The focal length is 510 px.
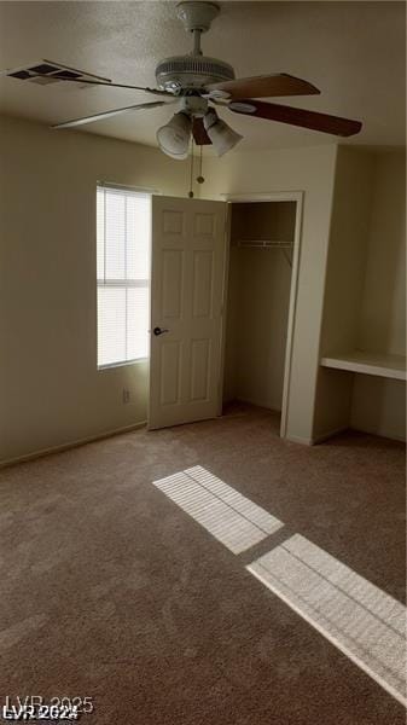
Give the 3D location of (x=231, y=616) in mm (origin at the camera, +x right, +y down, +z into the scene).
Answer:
(129, 1184, 2367)

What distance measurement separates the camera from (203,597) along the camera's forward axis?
2.49m

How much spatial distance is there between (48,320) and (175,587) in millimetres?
2214

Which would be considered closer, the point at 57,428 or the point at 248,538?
the point at 248,538

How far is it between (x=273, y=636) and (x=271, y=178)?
345 cm

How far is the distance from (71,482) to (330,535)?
1.79 meters

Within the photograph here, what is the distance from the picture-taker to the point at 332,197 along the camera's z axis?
3984 millimetres

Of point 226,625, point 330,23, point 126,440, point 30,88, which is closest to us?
point 330,23

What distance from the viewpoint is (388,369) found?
3957mm

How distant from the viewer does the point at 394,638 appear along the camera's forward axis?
228 cm

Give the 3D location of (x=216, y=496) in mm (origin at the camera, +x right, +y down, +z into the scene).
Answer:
(91, 916, 3488)

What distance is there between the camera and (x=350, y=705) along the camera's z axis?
1949mm

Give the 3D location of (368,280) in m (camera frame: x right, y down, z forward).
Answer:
(1.51, -0.74, 4.64)

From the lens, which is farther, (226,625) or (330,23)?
(226,625)

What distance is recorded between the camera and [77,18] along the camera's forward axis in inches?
72.6

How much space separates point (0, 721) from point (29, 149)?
10.8ft

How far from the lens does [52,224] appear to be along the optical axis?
3771mm

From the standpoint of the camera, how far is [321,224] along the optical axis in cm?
407

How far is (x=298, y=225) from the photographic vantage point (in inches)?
165

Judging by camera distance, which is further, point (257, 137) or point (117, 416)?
point (117, 416)

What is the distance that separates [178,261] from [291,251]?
1249 mm

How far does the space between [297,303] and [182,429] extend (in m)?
1.54

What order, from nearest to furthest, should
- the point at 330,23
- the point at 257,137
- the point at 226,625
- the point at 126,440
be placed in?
the point at 330,23
the point at 226,625
the point at 257,137
the point at 126,440
